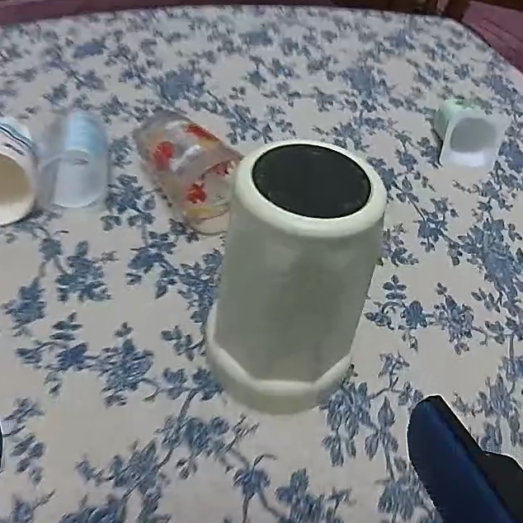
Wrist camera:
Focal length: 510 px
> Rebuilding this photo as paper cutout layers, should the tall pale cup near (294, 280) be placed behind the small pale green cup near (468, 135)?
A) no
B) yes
A)
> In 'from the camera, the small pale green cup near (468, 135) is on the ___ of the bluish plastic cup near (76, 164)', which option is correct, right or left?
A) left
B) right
B)
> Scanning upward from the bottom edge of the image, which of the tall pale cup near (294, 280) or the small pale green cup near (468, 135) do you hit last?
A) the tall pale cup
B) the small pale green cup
B)
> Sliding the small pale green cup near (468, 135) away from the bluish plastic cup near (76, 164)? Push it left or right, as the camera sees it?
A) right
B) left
A)
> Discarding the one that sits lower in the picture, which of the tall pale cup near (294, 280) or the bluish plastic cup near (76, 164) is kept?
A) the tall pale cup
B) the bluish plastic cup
B)
